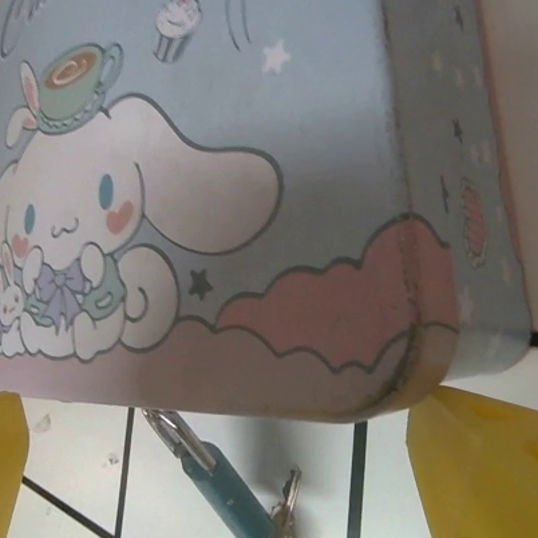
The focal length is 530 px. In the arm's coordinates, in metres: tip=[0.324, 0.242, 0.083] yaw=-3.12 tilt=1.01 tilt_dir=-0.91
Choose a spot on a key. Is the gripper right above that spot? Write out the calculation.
Key: at (287, 499)
Going straight down, the gripper lands at: (216, 417)
Error right in the image ≈ -0.037 m (measured in the arm's xy plane; from this camera angle, the point appears right of the landing spot)
Error up in the image ≈ -0.028 m
Image right, in the arm's axes = (cos(yaw), sin(yaw)) = (cos(-3.12), sin(-3.12)) = (-1.000, -0.022)
Image up, in the arm's axes = (-sin(yaw), cos(yaw)) = (0.022, -1.000)
Move = error right * image right + error up * image up = -0.037 * (-1.000, -0.022) + (-0.028) * (0.022, -1.000) = (0.036, 0.029) m
New position = tip + move = (0.324, 0.242) + (0.036, 0.029) = (0.360, 0.271) m
Distance to move = sqrt(0.036^2 + 0.029^2) = 0.046 m
Lined up (within 0.02 m)? 0.046 >= 0.02, so no
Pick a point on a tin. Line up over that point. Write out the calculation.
Tin: at (217, 123)
Going straight down, the gripper lands at: (216, 417)
Error right in the image ≈ 0.008 m
Error up in the image ≈ 0.052 m
Image right, in the arm's axes = (cos(yaw), sin(yaw)) = (cos(-3.12), sin(-3.12)) = (-1.000, -0.022)
Image up, in the arm's axes = (-sin(yaw), cos(yaw)) = (0.022, -1.000)
Move = error right * image right + error up * image up = 0.008 * (-1.000, -0.022) + 0.052 * (0.022, -1.000) = (-0.007, -0.052) m
New position = tip + move = (0.324, 0.242) + (-0.007, -0.052) = (0.317, 0.190) m
Distance to move = sqrt((-0.007)^2 + (-0.052)^2) = 0.052 m
Lined up already (within 0.02 m)? 0.052 >= 0.02, so no
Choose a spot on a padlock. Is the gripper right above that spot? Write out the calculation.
Padlock: at (214, 489)
Going straight down, the gripper lands at: (216, 417)
Error right in the image ≈ -0.036 m
Error up in the image ≈ -0.021 m
Image right, in the arm's axes = (cos(yaw), sin(yaw)) = (cos(-3.12), sin(-3.12)) = (-1.000, -0.022)
Image up, in the arm's axes = (-sin(yaw), cos(yaw)) = (0.022, -1.000)
Move = error right * image right + error up * image up = -0.036 * (-1.000, -0.022) + (-0.021) * (0.022, -1.000) = (0.036, 0.022) m
New position = tip + move = (0.324, 0.242) + (0.036, 0.022) = (0.360, 0.264) m
Distance to move = sqrt(0.036^2 + 0.022^2) = 0.042 m
Lined up (within 0.02 m)? 0.042 >= 0.02, so no
